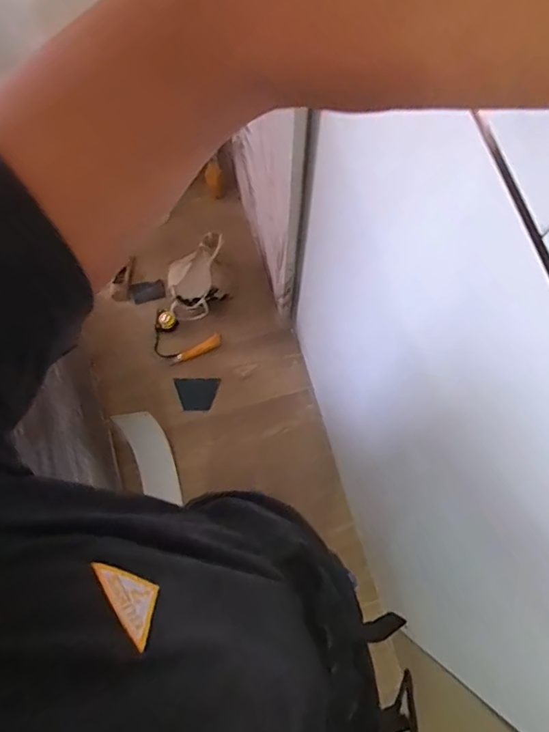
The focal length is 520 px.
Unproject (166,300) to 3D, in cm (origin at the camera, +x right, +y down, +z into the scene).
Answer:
(-35.0, -21.1, 168.4)

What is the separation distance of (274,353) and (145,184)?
1431 millimetres

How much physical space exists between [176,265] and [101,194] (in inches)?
60.11

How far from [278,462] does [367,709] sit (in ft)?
3.454

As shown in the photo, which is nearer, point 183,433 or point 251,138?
point 251,138

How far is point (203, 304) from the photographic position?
1.611m

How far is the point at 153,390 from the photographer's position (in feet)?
5.222

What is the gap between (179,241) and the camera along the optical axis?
1659mm

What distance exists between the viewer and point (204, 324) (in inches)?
64.62

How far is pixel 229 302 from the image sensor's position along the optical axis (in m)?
1.664

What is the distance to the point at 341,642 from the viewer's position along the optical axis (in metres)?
0.469

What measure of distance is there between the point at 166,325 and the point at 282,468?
570mm

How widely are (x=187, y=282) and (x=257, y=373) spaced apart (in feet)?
1.168

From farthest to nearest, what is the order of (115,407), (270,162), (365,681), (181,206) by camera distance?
1. (181,206)
2. (115,407)
3. (270,162)
4. (365,681)

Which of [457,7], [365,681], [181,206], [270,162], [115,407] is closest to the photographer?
[457,7]

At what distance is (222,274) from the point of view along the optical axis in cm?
163.7

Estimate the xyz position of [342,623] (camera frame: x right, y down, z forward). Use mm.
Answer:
(63, 240, 484)

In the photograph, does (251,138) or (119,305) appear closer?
(251,138)

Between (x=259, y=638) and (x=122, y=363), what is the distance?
136.6 cm

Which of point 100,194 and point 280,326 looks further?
point 280,326

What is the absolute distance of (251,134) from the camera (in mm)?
1316

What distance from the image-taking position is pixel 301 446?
152.6 cm

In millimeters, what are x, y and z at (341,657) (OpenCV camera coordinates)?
(60, 260, 465)
